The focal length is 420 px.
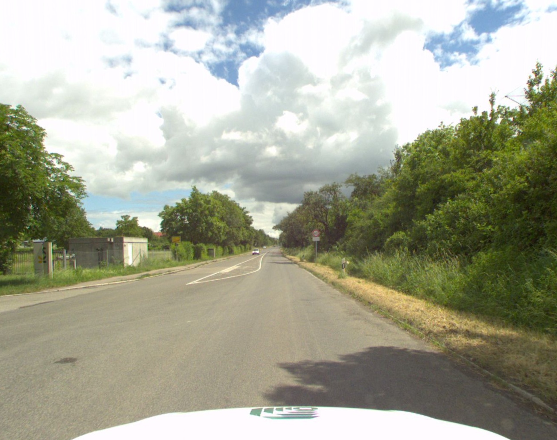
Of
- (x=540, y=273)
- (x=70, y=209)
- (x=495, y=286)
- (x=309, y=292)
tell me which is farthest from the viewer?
(x=70, y=209)

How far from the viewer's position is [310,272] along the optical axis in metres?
26.6

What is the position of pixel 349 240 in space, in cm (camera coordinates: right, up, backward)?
(644, -188, -3779)

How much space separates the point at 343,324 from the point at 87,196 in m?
15.9

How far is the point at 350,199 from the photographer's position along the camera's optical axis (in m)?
44.0

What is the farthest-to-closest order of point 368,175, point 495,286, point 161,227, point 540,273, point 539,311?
1. point 161,227
2. point 368,175
3. point 495,286
4. point 540,273
5. point 539,311

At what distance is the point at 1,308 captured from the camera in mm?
12597

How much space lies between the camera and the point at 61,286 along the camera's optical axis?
19.9m

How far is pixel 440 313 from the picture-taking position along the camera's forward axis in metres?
9.07

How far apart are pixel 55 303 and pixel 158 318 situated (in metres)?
5.65

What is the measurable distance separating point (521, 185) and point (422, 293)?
12.9 feet

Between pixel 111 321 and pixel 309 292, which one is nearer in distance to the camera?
pixel 111 321

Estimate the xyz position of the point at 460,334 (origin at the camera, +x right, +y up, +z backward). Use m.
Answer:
(2.87, -1.80, -6.49)

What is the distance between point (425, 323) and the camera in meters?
7.55

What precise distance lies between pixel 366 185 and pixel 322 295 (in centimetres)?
3601

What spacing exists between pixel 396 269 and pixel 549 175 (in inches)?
264

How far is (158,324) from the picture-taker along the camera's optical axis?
27.9 feet

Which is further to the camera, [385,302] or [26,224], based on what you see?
[26,224]

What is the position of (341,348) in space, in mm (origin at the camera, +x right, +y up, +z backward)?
(948, -1925, -6154)

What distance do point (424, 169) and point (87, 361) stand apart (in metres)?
18.9

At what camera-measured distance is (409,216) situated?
877 inches

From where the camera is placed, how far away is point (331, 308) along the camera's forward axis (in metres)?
10.6

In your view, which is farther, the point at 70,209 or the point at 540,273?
the point at 70,209
